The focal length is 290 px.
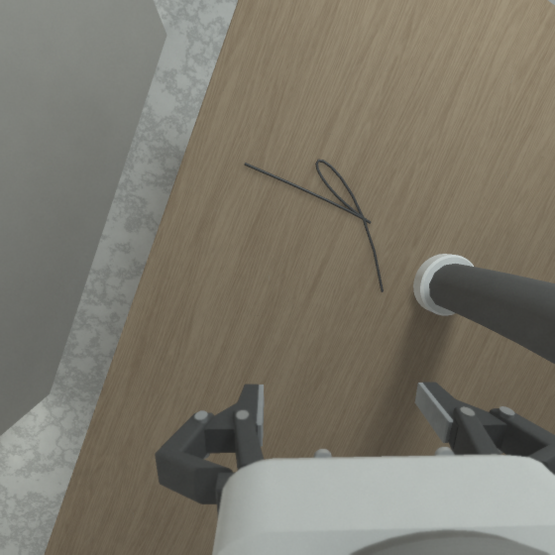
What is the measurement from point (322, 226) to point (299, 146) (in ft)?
0.357

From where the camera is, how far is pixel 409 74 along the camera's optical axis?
37.8 centimetres

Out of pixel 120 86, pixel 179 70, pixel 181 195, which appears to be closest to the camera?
pixel 181 195

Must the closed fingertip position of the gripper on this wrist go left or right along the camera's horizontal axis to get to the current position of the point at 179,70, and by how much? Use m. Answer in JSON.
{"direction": "left", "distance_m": 0.325}

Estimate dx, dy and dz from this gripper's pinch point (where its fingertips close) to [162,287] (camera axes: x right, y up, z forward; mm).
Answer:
(-184, 38, 258)

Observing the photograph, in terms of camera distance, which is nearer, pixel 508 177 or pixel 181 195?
pixel 181 195

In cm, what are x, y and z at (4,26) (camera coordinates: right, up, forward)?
(-38.7, 35.6, 40.9)

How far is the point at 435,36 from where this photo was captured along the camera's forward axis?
374mm

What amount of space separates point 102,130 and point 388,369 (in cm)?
84.6

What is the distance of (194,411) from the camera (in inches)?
16.69

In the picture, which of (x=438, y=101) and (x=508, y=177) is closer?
(x=438, y=101)

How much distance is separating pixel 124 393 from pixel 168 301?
5.87 inches

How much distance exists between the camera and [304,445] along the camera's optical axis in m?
0.455

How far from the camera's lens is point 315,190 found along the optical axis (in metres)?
0.390

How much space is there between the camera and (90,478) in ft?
1.387

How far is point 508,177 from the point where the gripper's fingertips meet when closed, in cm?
46.5

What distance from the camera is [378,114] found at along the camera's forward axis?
1.254ft

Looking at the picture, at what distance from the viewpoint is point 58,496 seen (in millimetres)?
1064

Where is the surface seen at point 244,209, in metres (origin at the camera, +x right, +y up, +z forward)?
(-0.044, 0.090, 0.383)

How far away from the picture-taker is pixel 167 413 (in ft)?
1.377

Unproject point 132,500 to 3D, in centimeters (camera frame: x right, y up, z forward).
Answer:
(-22.0, -33.9, 43.7)

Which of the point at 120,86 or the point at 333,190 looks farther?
the point at 120,86

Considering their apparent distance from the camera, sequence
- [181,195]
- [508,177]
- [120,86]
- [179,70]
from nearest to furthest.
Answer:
[181,195] < [508,177] < [120,86] < [179,70]

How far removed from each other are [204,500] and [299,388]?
366 mm

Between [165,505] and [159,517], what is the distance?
23 millimetres

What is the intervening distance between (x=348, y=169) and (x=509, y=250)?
0.282 metres
